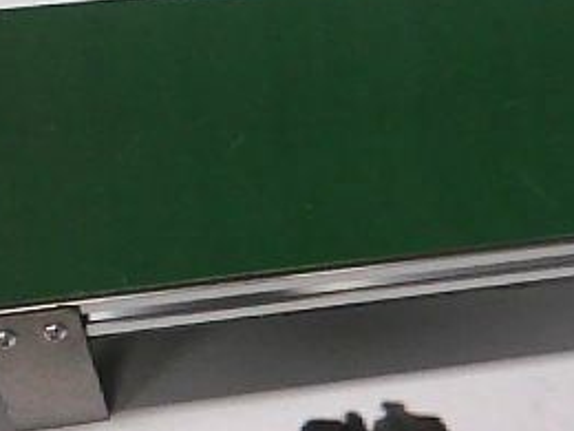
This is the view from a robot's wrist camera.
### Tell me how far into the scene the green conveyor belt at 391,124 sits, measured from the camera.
around 0.401 metres

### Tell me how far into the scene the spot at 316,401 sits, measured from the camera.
around 0.406 metres

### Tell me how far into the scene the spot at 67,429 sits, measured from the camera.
around 0.402 metres

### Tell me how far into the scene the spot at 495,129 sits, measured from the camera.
around 0.397 metres

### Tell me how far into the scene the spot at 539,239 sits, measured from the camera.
around 0.362 metres

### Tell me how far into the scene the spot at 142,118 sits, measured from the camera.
around 0.407 metres

